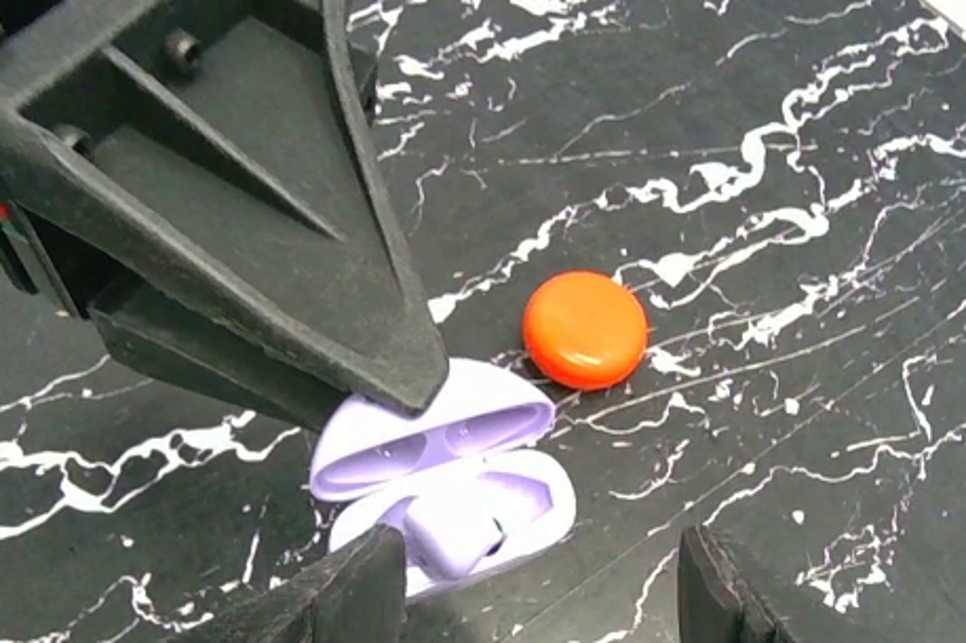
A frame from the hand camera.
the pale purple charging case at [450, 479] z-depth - 15.6cm
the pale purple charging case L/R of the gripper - Left
